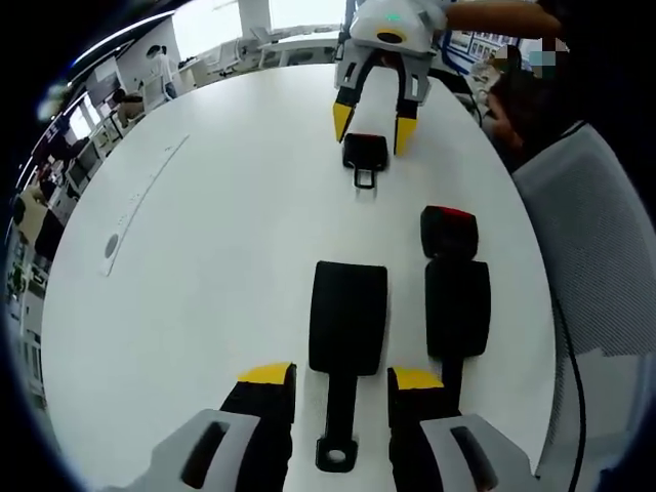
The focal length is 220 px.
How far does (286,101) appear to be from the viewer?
0.297m

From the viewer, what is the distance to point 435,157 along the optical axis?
0.773 ft

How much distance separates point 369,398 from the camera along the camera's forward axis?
0.440ft

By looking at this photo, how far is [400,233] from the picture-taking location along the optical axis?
7.41 inches

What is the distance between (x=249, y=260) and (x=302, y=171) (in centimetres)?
11.2

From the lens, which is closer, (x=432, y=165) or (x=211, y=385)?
(x=211, y=385)

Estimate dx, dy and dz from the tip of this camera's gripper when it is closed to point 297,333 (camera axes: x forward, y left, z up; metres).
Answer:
(0.038, 0.032, 0.005)

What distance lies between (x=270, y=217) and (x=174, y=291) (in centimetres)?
11.9

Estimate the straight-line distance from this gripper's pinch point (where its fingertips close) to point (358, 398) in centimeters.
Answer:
4.7

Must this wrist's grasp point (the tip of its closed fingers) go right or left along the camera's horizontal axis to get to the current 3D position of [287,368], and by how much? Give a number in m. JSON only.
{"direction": "left", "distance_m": 0.028}

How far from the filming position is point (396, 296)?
165mm

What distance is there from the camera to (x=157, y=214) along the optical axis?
200mm

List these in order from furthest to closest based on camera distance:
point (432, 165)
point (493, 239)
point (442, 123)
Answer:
point (442, 123), point (432, 165), point (493, 239)

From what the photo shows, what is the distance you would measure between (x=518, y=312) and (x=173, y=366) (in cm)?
33.2

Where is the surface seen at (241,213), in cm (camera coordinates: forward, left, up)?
(19.6, 9.4, 4.7)

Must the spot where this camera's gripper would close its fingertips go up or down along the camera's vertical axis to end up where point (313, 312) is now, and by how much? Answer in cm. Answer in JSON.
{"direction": "up", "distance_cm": 2.7}

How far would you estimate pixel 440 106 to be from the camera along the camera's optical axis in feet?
1.022

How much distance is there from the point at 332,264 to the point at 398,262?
0.212 feet

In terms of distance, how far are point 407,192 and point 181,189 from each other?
0.895 feet

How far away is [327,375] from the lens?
141 mm

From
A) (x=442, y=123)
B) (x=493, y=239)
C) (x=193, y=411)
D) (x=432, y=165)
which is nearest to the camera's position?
(x=193, y=411)

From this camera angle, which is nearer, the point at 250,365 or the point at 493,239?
the point at 250,365

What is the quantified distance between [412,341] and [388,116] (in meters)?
0.314

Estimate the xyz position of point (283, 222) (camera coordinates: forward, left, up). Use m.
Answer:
(0.191, 0.048, 0.035)

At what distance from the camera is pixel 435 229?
16.3 cm

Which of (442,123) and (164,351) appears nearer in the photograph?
(164,351)

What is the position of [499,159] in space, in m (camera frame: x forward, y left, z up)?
(0.251, -0.269, 0.167)
